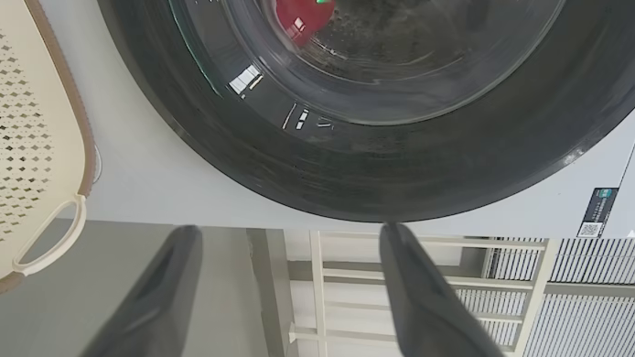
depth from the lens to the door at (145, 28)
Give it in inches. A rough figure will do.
15 inches

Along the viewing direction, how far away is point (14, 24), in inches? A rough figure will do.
15 inches

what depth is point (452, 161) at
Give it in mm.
430 millimetres

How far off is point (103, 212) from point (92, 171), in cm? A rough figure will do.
6 centimetres

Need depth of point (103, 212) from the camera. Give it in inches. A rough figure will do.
20 inches

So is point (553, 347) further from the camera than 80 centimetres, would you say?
yes

